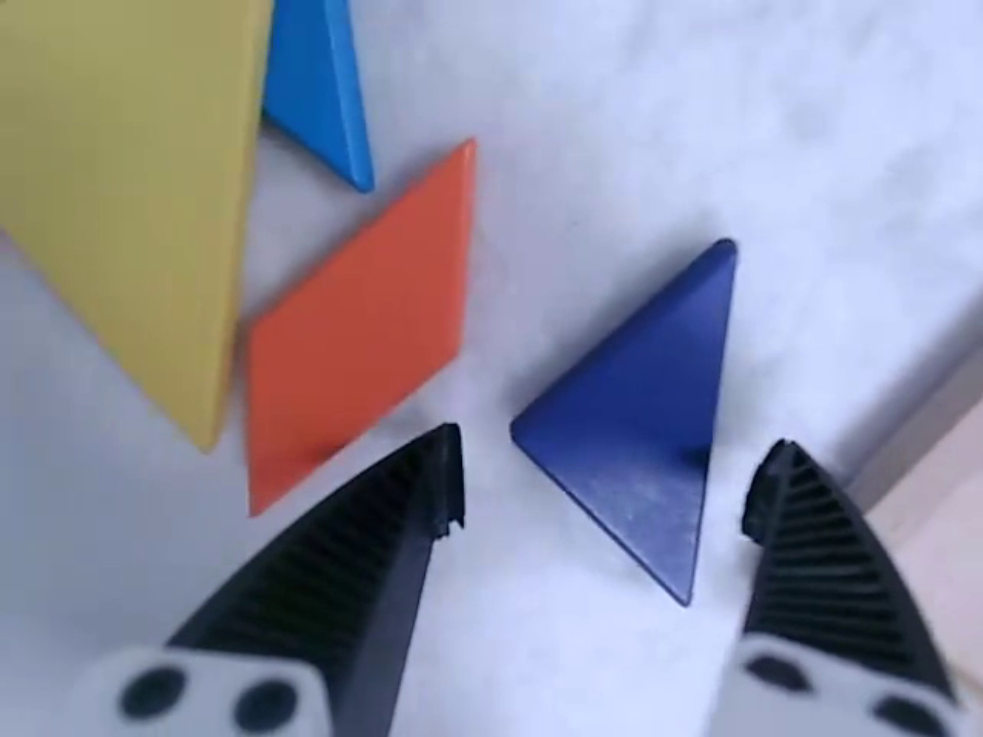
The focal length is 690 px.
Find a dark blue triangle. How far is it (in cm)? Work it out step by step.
Pixel: (645, 423)
Opposite edges: (535, 400), (713, 423)
Span in pixels = √((713 − 535)² + (423 − 400)²) = 179 px
Real span ≈ 3.2 cm
Depth = focal length × real span / span in pixels = 690 × 3.2 / 179 = 12.3 cm
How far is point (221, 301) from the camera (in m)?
0.116
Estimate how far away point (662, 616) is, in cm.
14.0
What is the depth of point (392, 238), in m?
0.116
